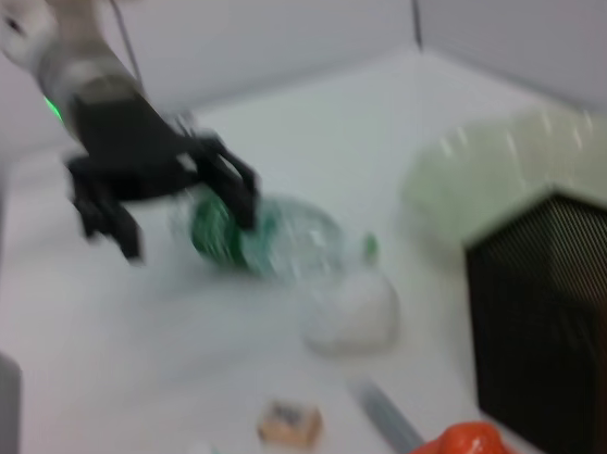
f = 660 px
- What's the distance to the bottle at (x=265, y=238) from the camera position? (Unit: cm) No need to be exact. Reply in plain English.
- The bottle at (x=265, y=238) lies at roughly 51 centimetres from the camera.
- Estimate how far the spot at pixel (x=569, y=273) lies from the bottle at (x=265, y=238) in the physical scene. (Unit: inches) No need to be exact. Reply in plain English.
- The bottle at (x=265, y=238) and the spot at pixel (x=569, y=273) are 9 inches apart.
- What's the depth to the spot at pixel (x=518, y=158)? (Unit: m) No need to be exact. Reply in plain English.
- The spot at pixel (x=518, y=158) appears at a camera distance of 0.56 metres.
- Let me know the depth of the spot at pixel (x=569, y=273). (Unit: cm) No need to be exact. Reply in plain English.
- The spot at pixel (x=569, y=273) lies at roughly 37 centimetres from the camera.
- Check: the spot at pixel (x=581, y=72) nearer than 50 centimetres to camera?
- no
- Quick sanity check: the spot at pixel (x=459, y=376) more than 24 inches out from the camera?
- no
